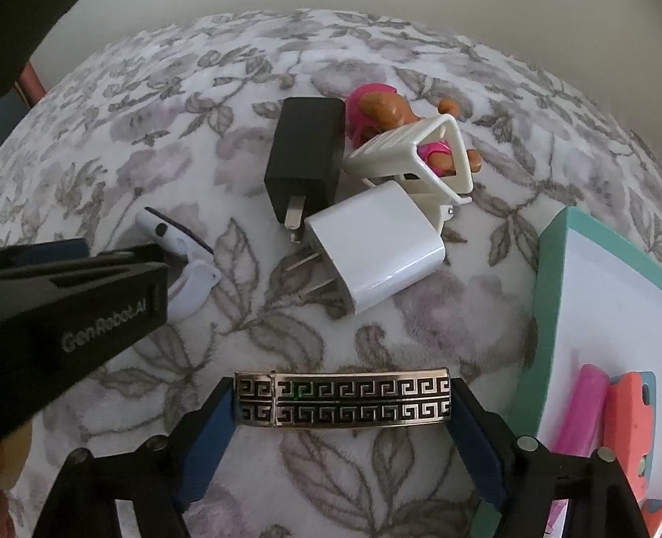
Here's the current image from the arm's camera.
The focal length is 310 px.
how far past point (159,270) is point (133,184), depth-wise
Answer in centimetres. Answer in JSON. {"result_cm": 8.6}
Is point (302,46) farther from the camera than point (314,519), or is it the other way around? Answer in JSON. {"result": "point (302,46)"}
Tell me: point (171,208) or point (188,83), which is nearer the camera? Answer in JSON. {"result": "point (171,208)"}
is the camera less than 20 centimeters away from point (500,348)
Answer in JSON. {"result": true}
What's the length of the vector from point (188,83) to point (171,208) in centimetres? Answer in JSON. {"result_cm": 16.1}
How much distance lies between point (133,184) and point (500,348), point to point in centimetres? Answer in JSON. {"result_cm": 23.1}
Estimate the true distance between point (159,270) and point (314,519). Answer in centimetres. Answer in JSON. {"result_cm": 10.7}
